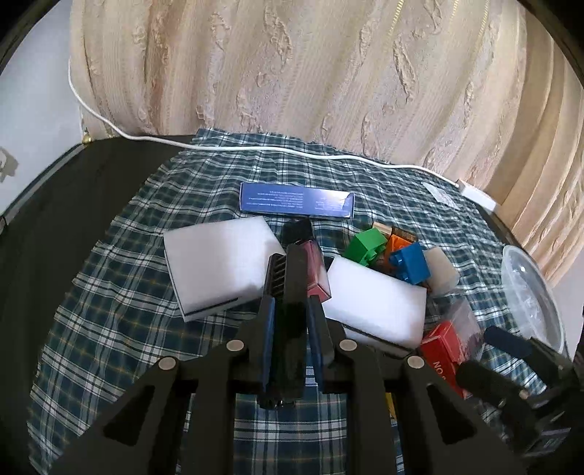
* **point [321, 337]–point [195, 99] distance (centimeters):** 44.5
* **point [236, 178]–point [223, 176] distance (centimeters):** 1.9
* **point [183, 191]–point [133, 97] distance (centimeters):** 27.8
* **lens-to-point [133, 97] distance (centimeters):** 28.1
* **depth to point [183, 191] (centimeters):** 24.3
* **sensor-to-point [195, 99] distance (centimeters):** 33.6
